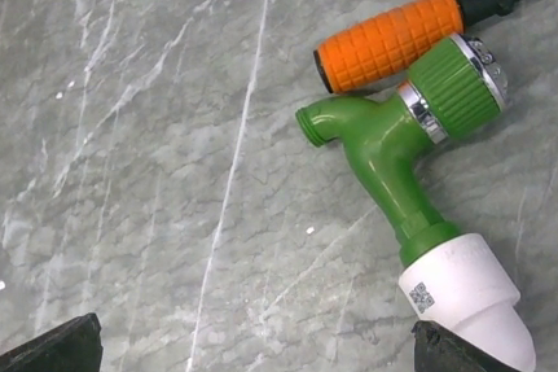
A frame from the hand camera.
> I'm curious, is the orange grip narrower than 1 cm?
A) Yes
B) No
B
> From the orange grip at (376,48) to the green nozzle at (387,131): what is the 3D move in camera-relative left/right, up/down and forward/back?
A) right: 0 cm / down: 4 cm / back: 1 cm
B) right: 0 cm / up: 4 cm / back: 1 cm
A
